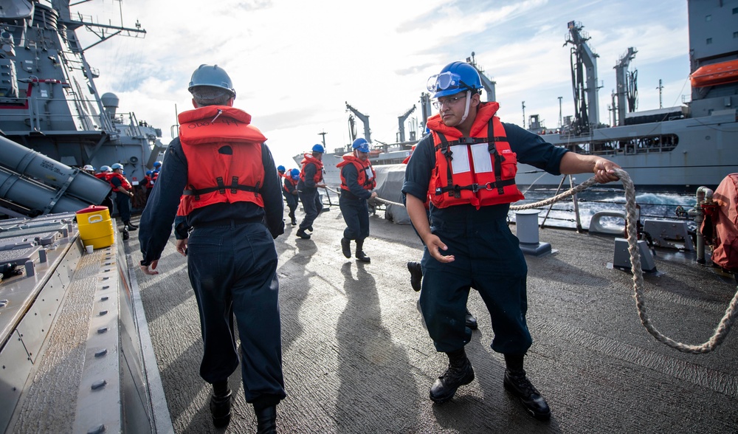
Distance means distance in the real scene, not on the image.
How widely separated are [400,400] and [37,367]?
5.92 ft

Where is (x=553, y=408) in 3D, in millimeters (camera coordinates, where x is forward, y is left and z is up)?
(2037, -1067, -1109)

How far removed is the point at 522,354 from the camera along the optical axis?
2.08 metres

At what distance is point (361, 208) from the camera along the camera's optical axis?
565 cm

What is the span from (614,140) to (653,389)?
1116 inches

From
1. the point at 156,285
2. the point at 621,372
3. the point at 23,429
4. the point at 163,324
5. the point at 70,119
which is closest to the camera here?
the point at 23,429

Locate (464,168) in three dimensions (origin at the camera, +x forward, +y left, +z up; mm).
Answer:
(2012, -547, 277)

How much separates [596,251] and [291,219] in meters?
7.28

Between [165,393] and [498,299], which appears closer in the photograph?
[498,299]

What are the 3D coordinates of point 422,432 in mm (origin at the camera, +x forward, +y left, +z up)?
(1934, -294, -1183)

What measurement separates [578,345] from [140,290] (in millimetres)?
5119

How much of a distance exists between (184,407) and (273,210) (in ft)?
4.56

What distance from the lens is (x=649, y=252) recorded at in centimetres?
402

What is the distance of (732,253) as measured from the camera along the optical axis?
3.42 m

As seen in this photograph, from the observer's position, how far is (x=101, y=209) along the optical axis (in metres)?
3.99

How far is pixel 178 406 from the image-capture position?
228 centimetres

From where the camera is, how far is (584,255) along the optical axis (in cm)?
486

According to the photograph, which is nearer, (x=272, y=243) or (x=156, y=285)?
(x=272, y=243)

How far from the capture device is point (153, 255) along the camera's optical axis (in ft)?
6.66

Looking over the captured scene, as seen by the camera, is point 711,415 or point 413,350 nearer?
point 711,415

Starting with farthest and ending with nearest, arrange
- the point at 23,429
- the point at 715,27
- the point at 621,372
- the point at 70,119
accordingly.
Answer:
the point at 715,27, the point at 70,119, the point at 621,372, the point at 23,429

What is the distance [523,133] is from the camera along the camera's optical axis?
214cm

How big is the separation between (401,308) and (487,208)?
1.89 m
